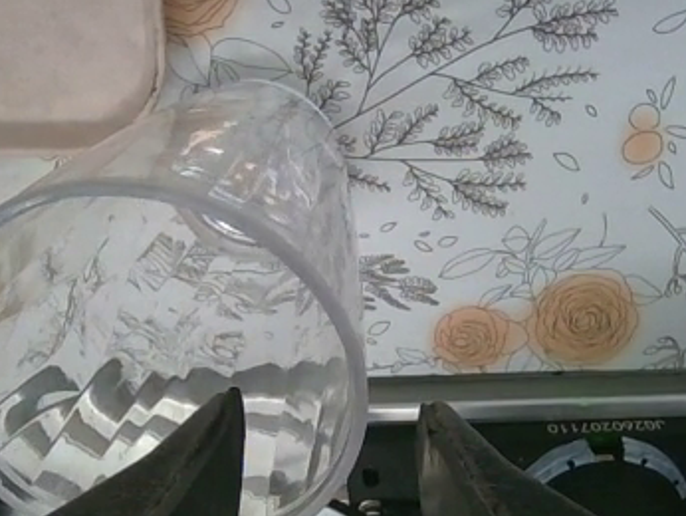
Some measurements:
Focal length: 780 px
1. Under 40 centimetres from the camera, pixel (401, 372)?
yes
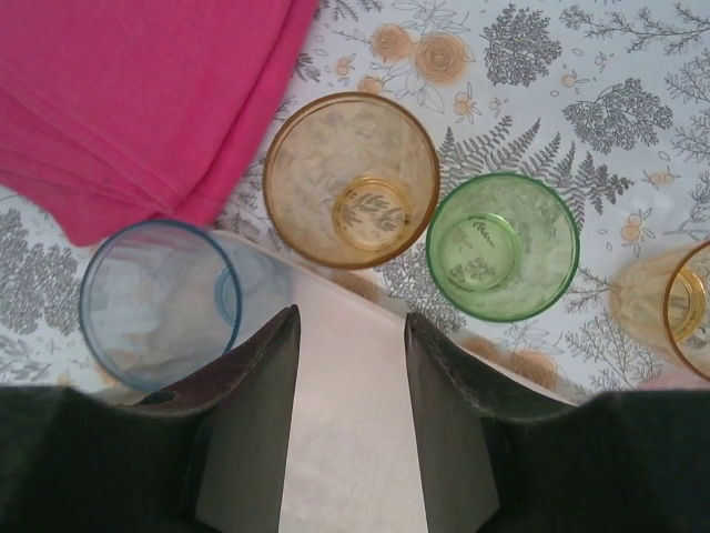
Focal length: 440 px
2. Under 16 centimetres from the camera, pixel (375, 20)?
no
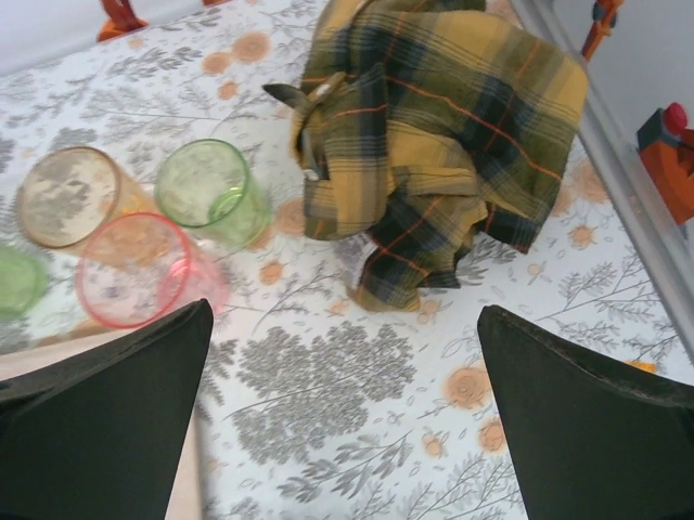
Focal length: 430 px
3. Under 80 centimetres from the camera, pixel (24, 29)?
yes
